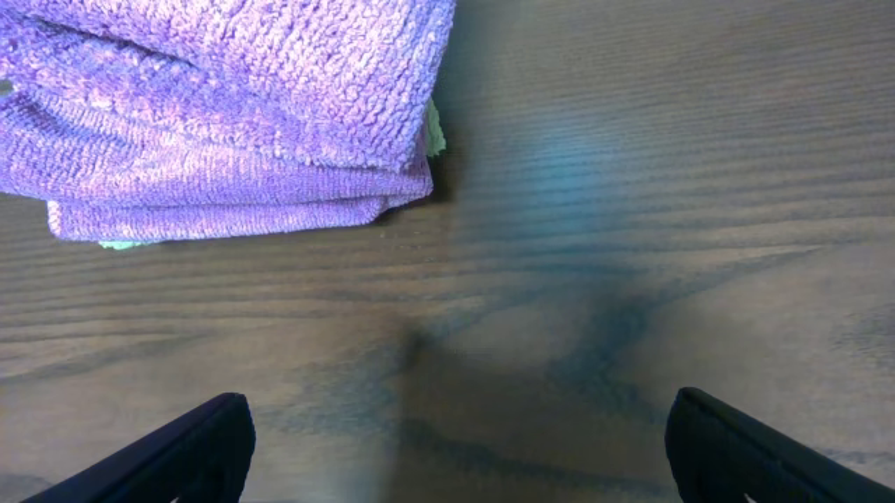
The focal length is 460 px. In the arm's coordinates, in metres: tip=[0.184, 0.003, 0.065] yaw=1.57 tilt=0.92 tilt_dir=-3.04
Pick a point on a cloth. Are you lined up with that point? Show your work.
Cloth: at (213, 118)
Where the gripper would land if lowered straight down: (477, 439)
Gap right in the picture ≈ -0.069 m
Gap up in the picture ≈ 0.084 m
Picture right, in the arm's axes = (cos(yaw), sin(yaw)) = (cos(1.57), sin(1.57)) = (0.001, 1.000)
Picture up, in the arm's axes = (-sin(yaw), cos(yaw)) = (-1.000, 0.001)
Move = gap right · picture right + gap up · picture up = -0.069 · (0.001, 1.000) + 0.084 · (-1.000, 0.001) = (-0.084, -0.069) m
New position = tip + move = (0.184, 0.003) + (-0.084, -0.069) = (0.100, -0.066) m
Distance to move = √((-0.084)² + (-0.069)²) = 0.109 m
Lined up (within 0.02 m)? 0.109 ≥ 0.02, so no
